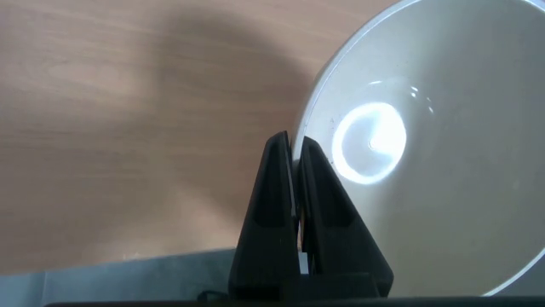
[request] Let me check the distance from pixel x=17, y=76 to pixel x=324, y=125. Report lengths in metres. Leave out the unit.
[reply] 0.166
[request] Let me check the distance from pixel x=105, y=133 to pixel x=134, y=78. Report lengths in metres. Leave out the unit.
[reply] 0.041
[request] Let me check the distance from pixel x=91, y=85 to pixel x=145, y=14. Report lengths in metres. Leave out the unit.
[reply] 0.069
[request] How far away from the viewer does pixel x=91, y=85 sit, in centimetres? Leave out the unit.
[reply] 16.0
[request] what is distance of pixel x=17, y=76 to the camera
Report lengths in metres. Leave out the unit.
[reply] 0.146
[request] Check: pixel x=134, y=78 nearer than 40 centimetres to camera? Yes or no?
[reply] yes
